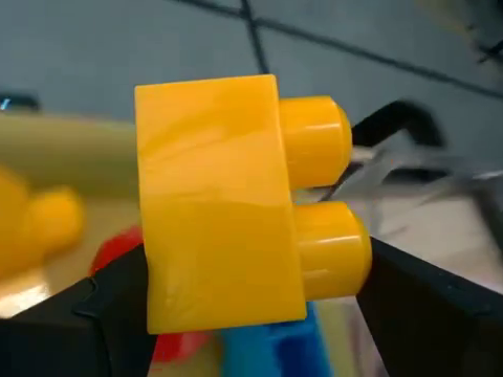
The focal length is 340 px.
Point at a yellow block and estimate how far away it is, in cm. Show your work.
Position in the image: (237, 146)
Endpoints: (240, 78), (262, 323)
Size in the image = √((262 - 240)² + (323 - 78)²) = 246 px
Real size ≈ 6.4 cm
Distance from the camera = focal length · real size / size in the image = 340 · 6.4 / 246 = 8.8 cm
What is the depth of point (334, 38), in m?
2.117
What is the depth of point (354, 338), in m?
0.235
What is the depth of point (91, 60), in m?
1.251
